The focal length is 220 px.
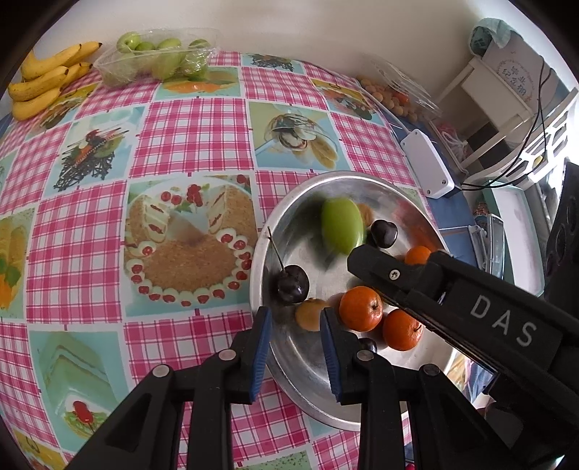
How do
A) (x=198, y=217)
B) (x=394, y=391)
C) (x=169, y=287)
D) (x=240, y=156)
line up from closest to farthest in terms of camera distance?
(x=394, y=391) → (x=169, y=287) → (x=198, y=217) → (x=240, y=156)

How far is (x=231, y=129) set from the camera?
0.681 ft

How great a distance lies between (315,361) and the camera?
0.533 feet

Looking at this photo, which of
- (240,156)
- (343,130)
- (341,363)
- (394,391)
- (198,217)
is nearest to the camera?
(394,391)

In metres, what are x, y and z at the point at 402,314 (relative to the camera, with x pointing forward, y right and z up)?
(0.172, 0.095, -0.052)

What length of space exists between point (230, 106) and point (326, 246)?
0.667 ft

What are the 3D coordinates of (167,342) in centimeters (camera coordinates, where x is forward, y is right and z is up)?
(13.2, -9.0, -6.3)

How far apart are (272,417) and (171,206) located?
0.187m

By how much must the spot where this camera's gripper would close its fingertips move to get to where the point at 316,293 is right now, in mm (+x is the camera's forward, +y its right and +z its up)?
(52, 19, 3)

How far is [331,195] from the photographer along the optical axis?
7.77 inches

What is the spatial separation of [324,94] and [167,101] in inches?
9.38

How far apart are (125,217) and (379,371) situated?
0.662 ft

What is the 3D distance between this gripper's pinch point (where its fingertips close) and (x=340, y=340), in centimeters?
4.4

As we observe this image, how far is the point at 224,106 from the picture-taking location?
0.215 meters

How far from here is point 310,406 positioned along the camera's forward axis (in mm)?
119

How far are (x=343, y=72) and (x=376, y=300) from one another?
48.0 cm

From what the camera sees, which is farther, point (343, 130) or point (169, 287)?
point (343, 130)

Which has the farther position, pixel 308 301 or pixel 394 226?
pixel 394 226

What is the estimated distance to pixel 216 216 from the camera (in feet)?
0.570

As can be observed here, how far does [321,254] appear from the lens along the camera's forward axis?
0.640 feet

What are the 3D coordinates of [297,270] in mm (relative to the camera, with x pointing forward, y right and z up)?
(162, 3, -11)

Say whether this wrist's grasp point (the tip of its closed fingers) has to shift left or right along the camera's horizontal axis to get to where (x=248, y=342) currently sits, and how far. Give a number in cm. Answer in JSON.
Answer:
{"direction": "left", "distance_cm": 1.8}

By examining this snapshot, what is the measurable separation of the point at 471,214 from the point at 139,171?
56.3cm

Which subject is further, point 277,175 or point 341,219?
point 277,175

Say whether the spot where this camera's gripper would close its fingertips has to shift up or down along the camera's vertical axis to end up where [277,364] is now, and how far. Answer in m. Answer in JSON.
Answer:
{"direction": "down", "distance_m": 0.032}

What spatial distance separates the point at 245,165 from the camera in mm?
198

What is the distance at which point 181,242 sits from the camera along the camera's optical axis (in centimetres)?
15.8
